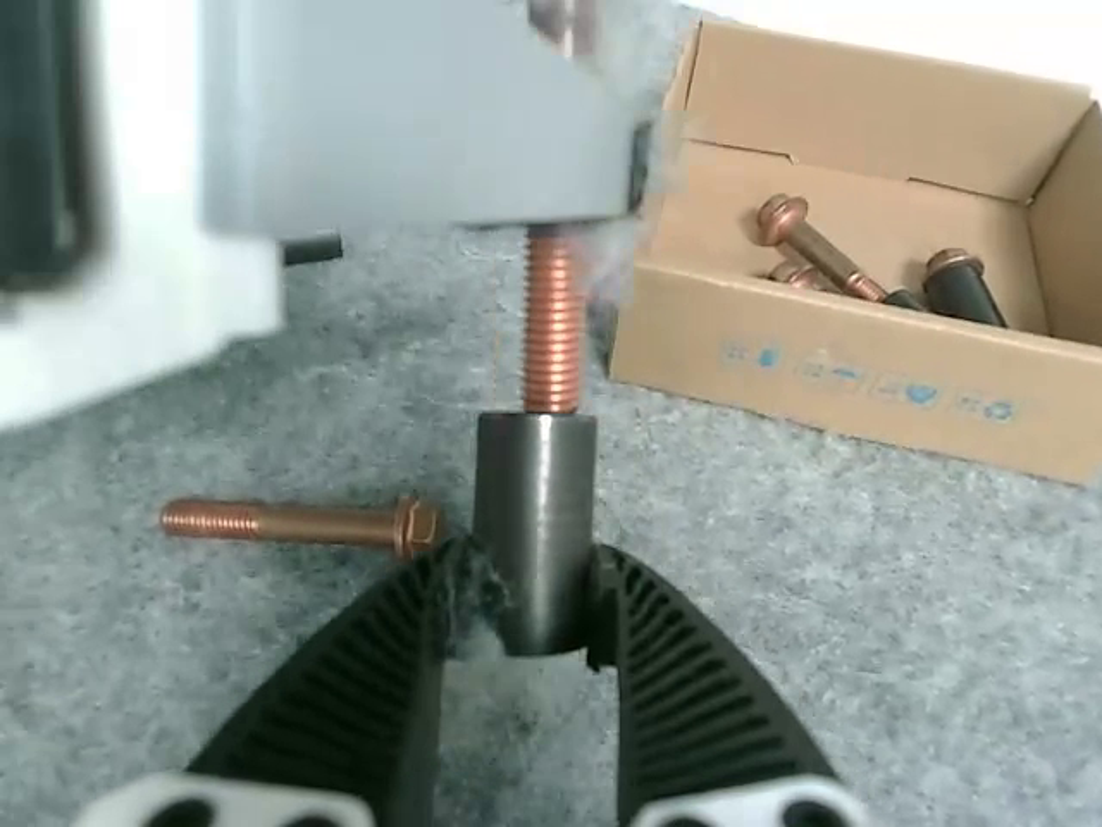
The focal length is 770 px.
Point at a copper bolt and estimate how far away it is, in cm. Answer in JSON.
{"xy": [410, 526], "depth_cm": 19.8}
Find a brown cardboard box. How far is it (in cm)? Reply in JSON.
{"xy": [916, 155], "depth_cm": 31.7}
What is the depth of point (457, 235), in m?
0.290
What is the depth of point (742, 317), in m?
0.215
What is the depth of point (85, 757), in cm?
16.9
